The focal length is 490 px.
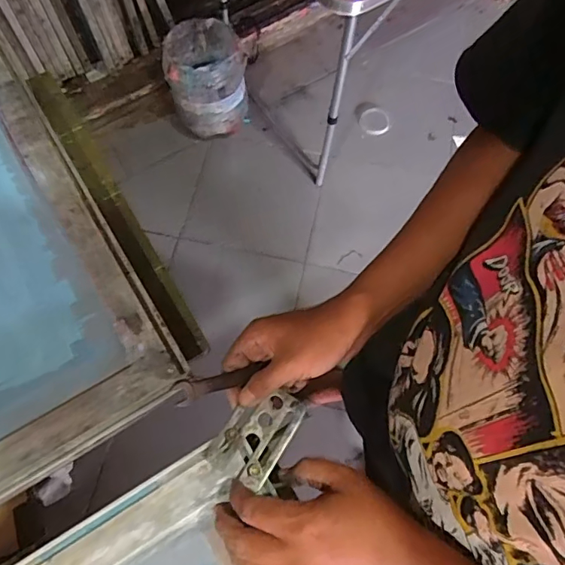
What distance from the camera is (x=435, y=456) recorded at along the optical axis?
1.114 feet

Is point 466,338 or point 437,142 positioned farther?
point 437,142

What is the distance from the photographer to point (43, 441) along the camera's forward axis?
1.289 ft

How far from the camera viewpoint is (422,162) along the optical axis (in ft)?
5.19

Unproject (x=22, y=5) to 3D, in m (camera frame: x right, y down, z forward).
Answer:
(-0.706, -0.754, 1.279)

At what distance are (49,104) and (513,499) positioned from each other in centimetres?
57.2

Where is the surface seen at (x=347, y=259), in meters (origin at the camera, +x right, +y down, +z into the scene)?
(0.199, -0.075, 1.490)

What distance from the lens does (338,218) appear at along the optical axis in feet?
5.08

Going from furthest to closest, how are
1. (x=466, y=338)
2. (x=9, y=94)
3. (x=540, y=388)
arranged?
(x=9, y=94)
(x=466, y=338)
(x=540, y=388)

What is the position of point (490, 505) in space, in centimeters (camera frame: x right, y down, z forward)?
(12.5, 13.3, 30.0)

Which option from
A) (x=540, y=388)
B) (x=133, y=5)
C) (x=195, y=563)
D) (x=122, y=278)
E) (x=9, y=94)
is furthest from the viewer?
(x=133, y=5)

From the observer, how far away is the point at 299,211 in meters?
1.56

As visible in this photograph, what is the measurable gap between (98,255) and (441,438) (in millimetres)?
335

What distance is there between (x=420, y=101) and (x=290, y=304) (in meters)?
0.86

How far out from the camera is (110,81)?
1608 mm

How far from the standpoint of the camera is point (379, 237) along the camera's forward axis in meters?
1.50

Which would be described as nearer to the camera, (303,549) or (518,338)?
(518,338)

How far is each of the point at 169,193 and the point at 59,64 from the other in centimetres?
52.4

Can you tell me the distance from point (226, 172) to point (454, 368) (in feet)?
4.45

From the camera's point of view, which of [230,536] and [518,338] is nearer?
[518,338]

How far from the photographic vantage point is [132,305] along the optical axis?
1.455 ft

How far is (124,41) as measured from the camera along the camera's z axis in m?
1.51

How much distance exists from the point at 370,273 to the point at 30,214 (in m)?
0.35
